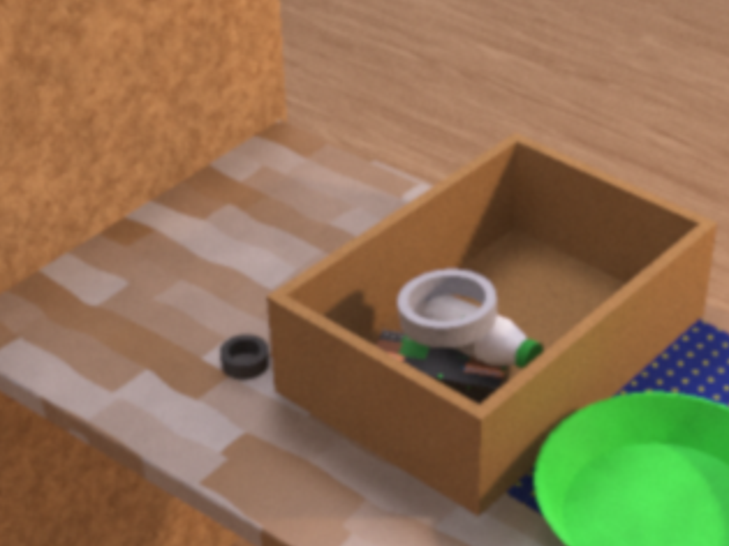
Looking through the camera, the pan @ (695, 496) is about 1.35 m away.
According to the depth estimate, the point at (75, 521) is 1.88 m from the camera.
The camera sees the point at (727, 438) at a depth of 1.39 m.
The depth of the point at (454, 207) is 1.58 m.
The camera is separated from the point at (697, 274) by 1.51 m.
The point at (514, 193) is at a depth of 1.67 m.
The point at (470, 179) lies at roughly 1.58 m from the camera.
